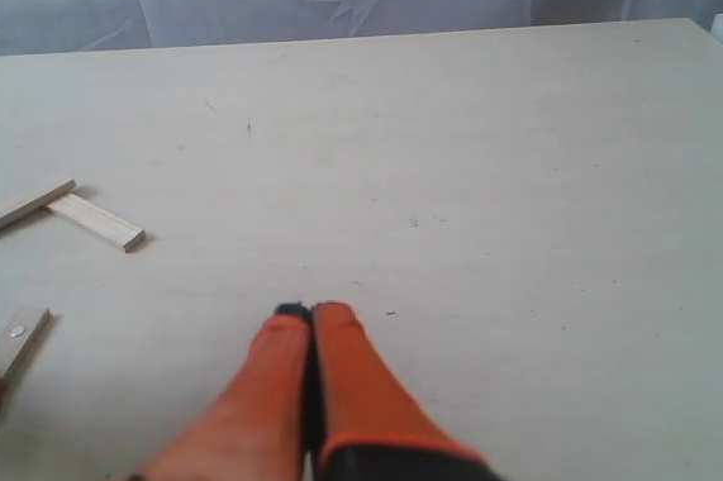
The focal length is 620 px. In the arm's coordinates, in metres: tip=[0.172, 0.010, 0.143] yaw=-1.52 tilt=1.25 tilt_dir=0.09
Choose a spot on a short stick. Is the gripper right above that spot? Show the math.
Short stick: at (100, 223)
Spot straight below the gripper: below the image
Error right in the image ≈ -0.159 m
Error up in the image ≈ 0.238 m
Image right, in the arm's axes = (cos(yaw), sin(yaw)) = (cos(-1.52), sin(-1.52)) = (0.051, -0.999)
Image up, in the arm's axes = (-sin(yaw), cos(yaw)) = (0.999, 0.051)
Move = error right × image right + error up × image up = -0.159 × (0.051, -0.999) + 0.238 × (0.999, 0.051) = (0.230, 0.171) m
New position = tip + move = (0.172, 0.010) + (0.230, 0.171) = (0.402, 0.181) m
Distance to move = √(0.230² + 0.171²) = 0.287 m
Lined up (within 0.02 m)? 0.287 ≥ 0.02, so no
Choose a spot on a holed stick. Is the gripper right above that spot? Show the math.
Holed stick: at (8, 341)
Spot straight below the gripper: below the image
Error right in the image ≈ -0.187 m
Error up in the image ≈ 0.146 m
Image right, in the arm's axes = (cos(yaw), sin(yaw)) = (cos(-1.52), sin(-1.52)) = (0.051, -0.999)
Image up, in the arm's axes = (-sin(yaw), cos(yaw)) = (0.999, 0.051)
Move = error right × image right + error up × image up = -0.187 × (0.051, -0.999) + 0.146 × (0.999, 0.051) = (0.136, 0.194) m
New position = tip + move = (0.172, 0.010) + (0.136, 0.194) = (0.308, 0.204) m
Distance to move = √(0.136² + 0.194²) = 0.237 m
Lined up (within 0.02 m)? 0.237 ≥ 0.02, so no
